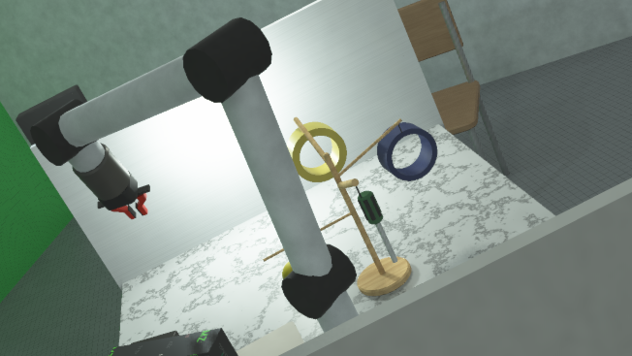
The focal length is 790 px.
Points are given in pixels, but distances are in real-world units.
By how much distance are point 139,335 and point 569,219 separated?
1182 mm

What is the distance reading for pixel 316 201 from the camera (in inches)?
73.87

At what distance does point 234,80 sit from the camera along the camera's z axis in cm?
96.4

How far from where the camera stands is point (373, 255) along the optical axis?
4.707 ft

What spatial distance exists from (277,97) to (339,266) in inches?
30.83

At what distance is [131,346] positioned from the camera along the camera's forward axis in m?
1.306

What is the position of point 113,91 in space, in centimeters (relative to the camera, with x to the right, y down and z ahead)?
(-29.3, -12.5, 113.9)

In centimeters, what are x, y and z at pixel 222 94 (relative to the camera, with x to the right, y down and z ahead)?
(-11.6, -10.3, 97.6)

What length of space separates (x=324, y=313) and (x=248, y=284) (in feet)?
1.754

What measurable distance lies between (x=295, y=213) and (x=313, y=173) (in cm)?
41.1

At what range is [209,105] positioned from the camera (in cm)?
183.4

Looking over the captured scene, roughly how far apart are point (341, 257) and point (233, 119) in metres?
0.281

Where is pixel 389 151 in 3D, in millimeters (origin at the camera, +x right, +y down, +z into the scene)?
(127, -46, 1387)

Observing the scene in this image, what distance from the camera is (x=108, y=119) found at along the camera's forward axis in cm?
115.1

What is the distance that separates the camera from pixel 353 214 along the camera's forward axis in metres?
1.400

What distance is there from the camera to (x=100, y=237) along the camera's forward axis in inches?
74.28

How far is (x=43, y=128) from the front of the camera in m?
1.229
